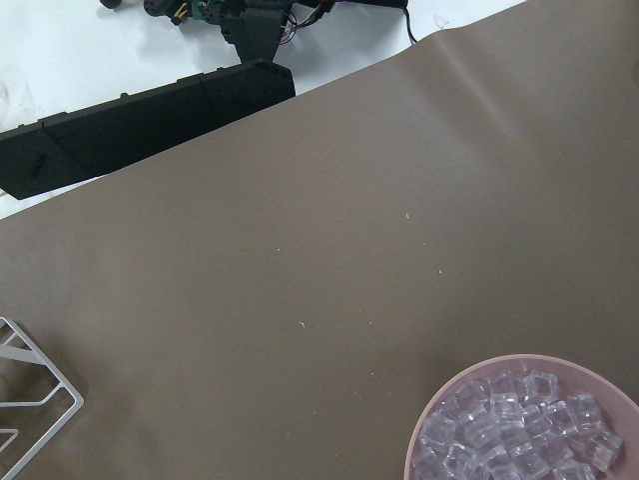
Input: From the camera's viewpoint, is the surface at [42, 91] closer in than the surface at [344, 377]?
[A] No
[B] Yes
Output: A
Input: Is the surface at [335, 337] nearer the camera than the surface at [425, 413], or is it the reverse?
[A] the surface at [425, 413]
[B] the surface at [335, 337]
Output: A
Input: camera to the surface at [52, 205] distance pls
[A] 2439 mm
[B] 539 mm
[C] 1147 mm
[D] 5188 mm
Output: B
